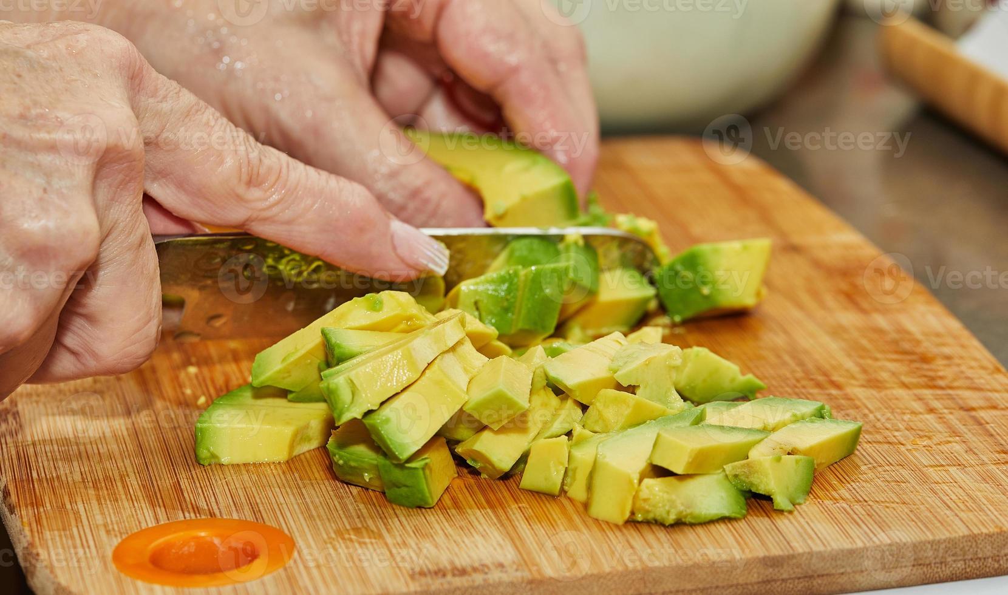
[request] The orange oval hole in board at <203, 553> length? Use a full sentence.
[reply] Measured along its longest side, the orange oval hole in board at <203, 553> is about 3.4 cm.
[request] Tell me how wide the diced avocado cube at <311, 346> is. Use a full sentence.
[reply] From the image, the width of the diced avocado cube at <311, 346> is estimated at 1.3 cm.
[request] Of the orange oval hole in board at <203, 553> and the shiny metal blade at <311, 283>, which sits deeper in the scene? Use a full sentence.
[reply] Ranking the orange oval hole in board at <203, 553> and the shiny metal blade at <311, 283> by depth, the farther comes out as the shiny metal blade.
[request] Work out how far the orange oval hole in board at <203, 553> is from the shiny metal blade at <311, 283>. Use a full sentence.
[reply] The 3D distance between the orange oval hole in board at <203, 553> and the shiny metal blade at <311, 283> comes to 8.2 cm.
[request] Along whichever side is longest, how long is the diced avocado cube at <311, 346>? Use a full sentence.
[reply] From one end to the other, the diced avocado cube at <311, 346> is roughly 3.7 cm.
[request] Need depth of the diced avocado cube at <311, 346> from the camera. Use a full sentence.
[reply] From where the picture was taken, the diced avocado cube at <311, 346> is about 31.3 cm away.
